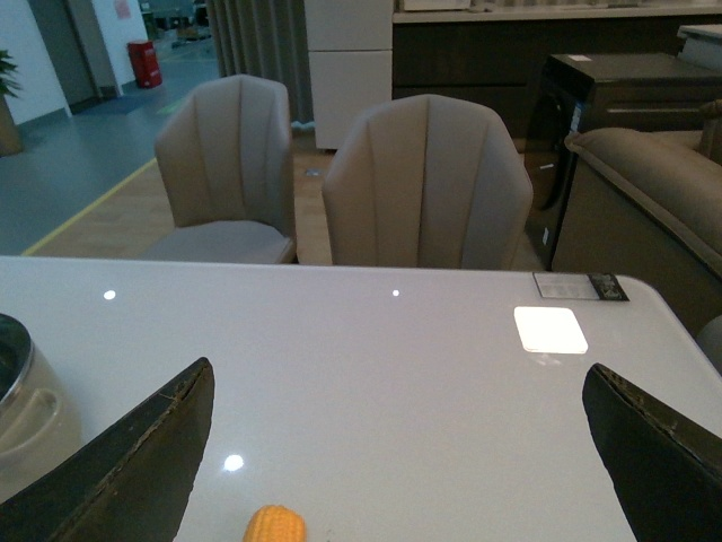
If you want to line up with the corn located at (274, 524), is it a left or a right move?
Left
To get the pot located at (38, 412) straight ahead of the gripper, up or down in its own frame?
Down
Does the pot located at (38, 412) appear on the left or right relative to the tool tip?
Left
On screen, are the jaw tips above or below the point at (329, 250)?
Below
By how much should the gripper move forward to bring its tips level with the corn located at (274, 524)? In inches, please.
5.3 inches
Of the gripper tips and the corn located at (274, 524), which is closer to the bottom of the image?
The corn located at (274, 524)
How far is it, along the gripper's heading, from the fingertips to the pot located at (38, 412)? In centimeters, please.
20.1 centimeters
